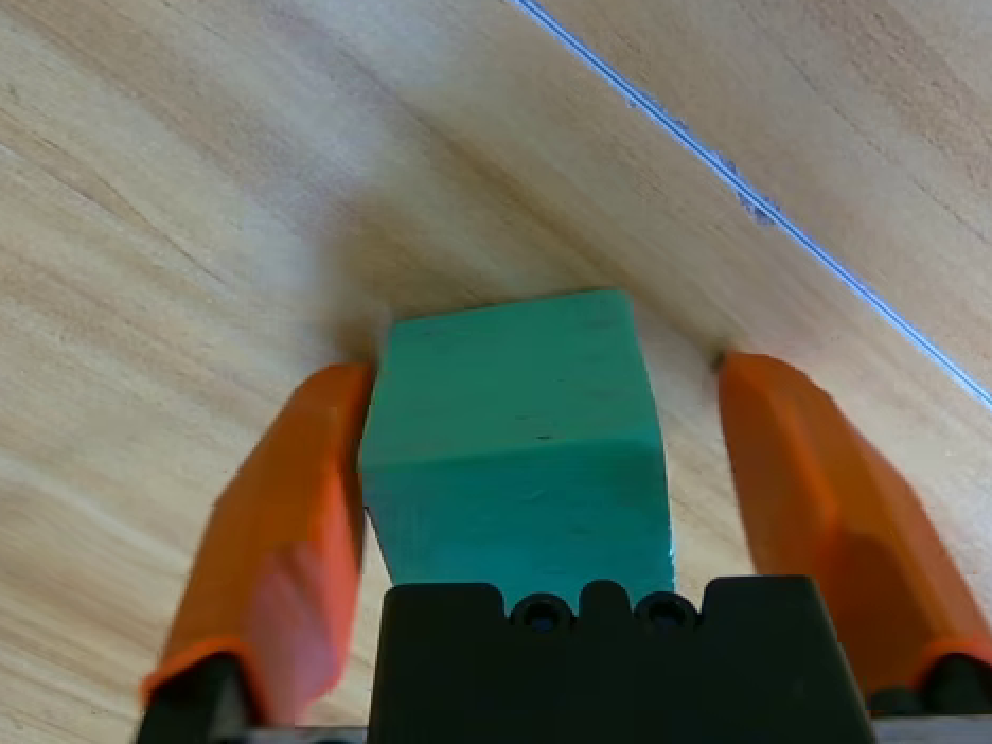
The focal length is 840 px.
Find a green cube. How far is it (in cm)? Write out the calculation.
Location: (509, 463)
Endpoints: (363, 483), (659, 438)
Apparent size = √((659 − 363)² + (483 − 438)²) = 299 px
Physical size ≈ 3.8 cm
Depth = focal length × physical size / apparent size = 840 × 3.8 / 299 = 10.7 cm
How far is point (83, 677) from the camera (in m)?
0.194
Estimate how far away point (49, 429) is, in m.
0.156
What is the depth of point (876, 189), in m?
0.129
